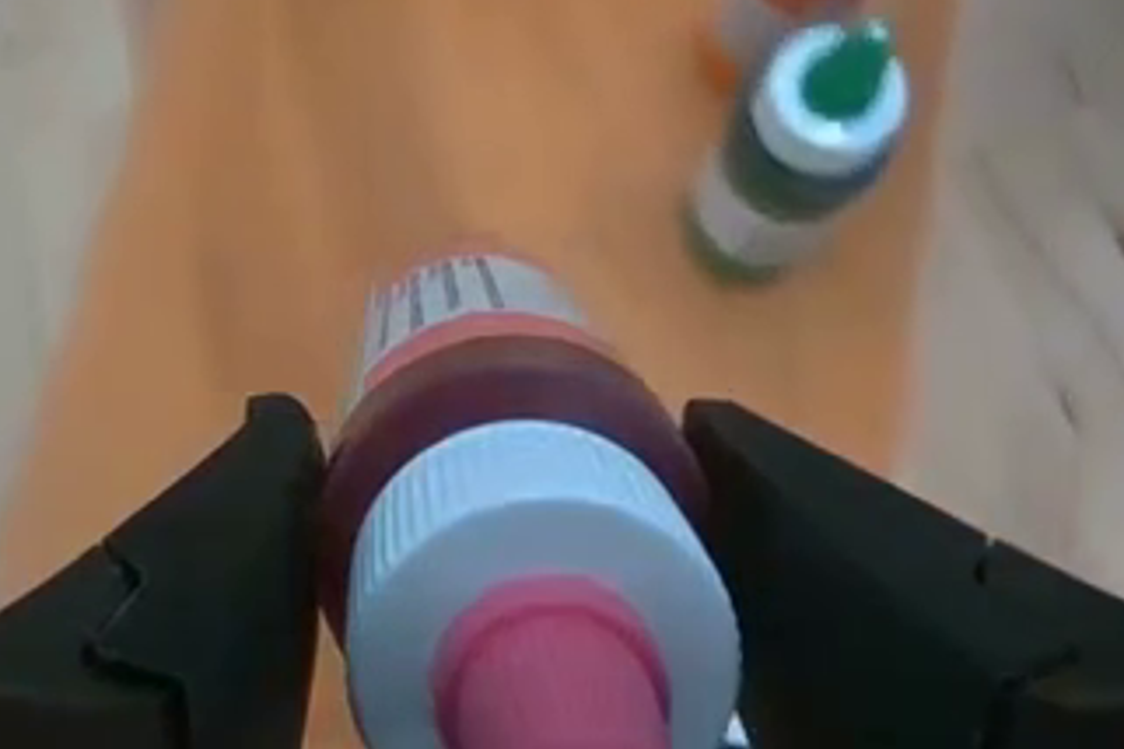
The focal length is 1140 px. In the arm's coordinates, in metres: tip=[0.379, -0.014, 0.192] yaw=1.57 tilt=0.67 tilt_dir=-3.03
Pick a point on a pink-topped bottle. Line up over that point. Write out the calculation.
Pink-topped bottle: pixel (505, 572)
Going straight down, the gripper lands at: (509, 444)
Offset right in the image ≈ 0.000 m
Offset up in the image ≈ -0.012 m
Image right, in the arm's axes = (cos(yaw), sin(yaw)) = (cos(1.57), sin(1.57)) = (0.001, 1.000)
Image up, in the arm's axes = (-sin(yaw), cos(yaw)) = (-1.000, 0.001)
Move = offset right × image right + offset up × image up = 0.000 × (0.001, 1.000) + (-0.012) × (-1.000, 0.001) = (0.012, 0.000) m
Target = tip + move = (0.379, -0.014) + (0.012, 0.000) = (0.391, -0.014) m
Distance to move = √(0.012² + 0.000²) = 0.012 m
Lined up before the move (within 0.02 m)? 0.012 < 0.02, so yes
